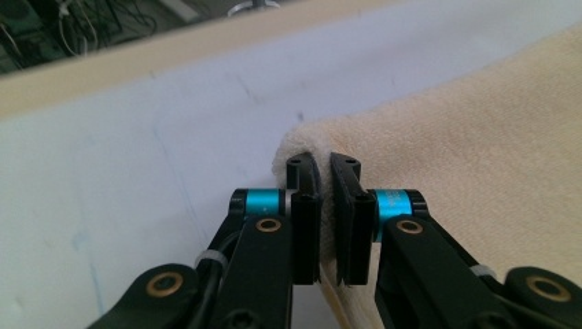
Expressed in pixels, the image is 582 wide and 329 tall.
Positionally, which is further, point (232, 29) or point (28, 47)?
point (28, 47)

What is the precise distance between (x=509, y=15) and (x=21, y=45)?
1.381 metres

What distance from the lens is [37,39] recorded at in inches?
41.11

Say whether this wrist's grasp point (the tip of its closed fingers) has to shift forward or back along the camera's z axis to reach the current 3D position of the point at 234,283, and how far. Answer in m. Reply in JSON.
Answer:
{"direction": "back", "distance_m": 0.059}

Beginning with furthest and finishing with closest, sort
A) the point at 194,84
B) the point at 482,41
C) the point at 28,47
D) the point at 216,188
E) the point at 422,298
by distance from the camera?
the point at 28,47 → the point at 482,41 → the point at 194,84 → the point at 216,188 → the point at 422,298

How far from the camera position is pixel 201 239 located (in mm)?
152

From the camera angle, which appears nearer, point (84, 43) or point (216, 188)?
point (216, 188)

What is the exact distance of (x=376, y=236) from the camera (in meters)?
0.080

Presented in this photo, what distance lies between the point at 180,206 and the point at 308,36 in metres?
0.179

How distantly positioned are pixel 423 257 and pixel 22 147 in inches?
9.06

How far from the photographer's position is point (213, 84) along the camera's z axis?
0.218 meters

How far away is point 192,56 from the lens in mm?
237

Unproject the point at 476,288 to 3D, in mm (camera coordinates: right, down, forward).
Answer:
(33, 22, 52)

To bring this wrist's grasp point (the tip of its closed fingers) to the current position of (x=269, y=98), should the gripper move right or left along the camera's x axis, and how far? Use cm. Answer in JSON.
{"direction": "left", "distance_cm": 2.5}

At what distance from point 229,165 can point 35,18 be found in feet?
4.243

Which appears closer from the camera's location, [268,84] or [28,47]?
[268,84]

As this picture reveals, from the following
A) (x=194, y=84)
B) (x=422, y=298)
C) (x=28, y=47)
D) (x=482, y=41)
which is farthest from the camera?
(x=28, y=47)

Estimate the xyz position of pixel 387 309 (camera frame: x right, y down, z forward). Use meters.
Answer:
(0.024, 0.035, 0.071)

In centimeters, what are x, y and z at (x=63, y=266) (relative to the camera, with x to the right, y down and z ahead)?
(-11.0, 5.0, 14.3)

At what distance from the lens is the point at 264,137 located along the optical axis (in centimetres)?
19.1

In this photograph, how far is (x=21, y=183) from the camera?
168 mm

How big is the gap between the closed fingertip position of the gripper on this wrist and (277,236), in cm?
4.9

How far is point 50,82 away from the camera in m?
0.224

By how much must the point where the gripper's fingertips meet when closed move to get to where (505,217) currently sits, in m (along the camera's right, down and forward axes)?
(0.104, 0.022, 0.043)

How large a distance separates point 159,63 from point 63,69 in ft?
0.252

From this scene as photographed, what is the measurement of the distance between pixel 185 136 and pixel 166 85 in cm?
5.3

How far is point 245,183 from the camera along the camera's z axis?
0.563ft
